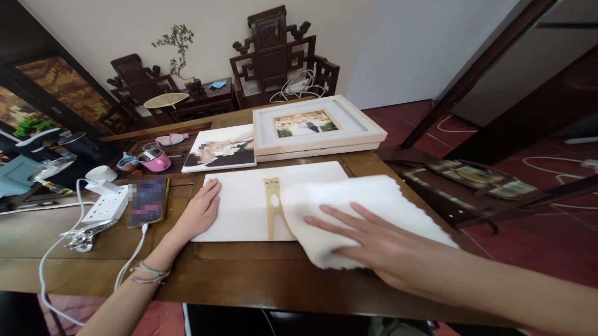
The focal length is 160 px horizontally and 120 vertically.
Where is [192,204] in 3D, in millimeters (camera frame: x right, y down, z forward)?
(-186, 90, 251)

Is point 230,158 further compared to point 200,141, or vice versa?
point 200,141

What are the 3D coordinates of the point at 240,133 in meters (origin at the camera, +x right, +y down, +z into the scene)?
(-0.179, -0.148, 0.497)

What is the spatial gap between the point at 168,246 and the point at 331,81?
1.223 m

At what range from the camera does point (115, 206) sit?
25.5 centimetres

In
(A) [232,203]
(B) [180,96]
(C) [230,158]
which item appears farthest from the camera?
(B) [180,96]

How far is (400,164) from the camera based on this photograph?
0.904m

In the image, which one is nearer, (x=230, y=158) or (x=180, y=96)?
(x=230, y=158)

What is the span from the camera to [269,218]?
28.1cm

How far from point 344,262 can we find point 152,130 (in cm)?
92.0

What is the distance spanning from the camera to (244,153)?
418 mm

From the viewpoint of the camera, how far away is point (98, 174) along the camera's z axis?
335mm

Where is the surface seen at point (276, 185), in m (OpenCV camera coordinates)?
(-0.045, 0.047, 0.339)

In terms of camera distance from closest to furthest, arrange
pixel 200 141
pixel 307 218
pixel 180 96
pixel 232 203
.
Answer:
pixel 307 218 → pixel 232 203 → pixel 200 141 → pixel 180 96

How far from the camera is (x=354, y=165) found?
0.415m

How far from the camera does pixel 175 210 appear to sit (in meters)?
0.293

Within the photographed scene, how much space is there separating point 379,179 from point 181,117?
124.7 cm

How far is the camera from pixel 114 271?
17.8 centimetres

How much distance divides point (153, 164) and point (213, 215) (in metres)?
0.332

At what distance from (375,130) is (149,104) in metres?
1.210

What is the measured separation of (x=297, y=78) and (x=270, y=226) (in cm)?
147.1

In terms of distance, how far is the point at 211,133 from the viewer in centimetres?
49.5
